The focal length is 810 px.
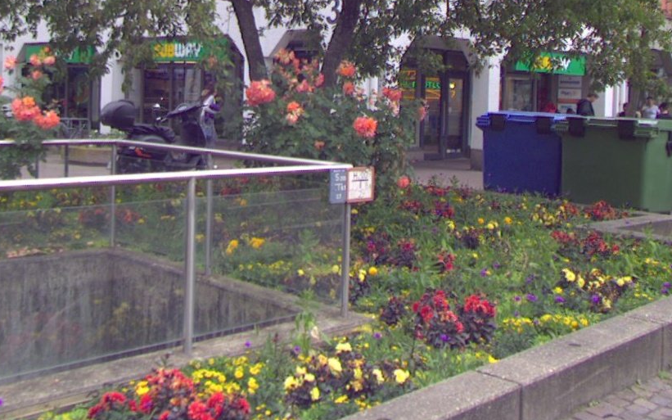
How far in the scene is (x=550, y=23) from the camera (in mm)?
7960

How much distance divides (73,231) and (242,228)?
4.90 feet

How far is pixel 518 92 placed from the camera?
24013 mm

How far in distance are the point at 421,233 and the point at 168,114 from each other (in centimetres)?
563

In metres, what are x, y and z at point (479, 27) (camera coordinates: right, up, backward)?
(1.61, 2.00, -9.29)

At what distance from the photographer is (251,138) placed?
273 inches

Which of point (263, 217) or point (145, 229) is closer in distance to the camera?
point (145, 229)

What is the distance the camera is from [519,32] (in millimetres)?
9407

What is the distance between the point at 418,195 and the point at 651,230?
2.41m

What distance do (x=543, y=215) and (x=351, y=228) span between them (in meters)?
2.33

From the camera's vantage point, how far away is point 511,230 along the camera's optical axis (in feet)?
25.4

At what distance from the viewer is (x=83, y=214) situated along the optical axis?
7299mm

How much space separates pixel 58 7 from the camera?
8300 millimetres

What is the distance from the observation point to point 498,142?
11.2m

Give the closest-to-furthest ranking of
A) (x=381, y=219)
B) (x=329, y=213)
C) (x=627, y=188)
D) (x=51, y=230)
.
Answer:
(x=51, y=230)
(x=381, y=219)
(x=329, y=213)
(x=627, y=188)

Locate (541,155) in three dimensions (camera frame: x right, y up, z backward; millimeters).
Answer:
(2632, 699, -10922)

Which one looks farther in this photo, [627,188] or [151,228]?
[627,188]

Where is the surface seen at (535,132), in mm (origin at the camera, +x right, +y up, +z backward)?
(2580, 992, -10950)

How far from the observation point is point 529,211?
8.60 meters

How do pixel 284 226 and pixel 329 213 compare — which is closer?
pixel 284 226

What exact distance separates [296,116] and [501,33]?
4356 millimetres

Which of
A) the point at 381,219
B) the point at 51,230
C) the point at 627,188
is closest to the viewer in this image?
the point at 51,230

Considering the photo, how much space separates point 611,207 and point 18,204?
21.4ft
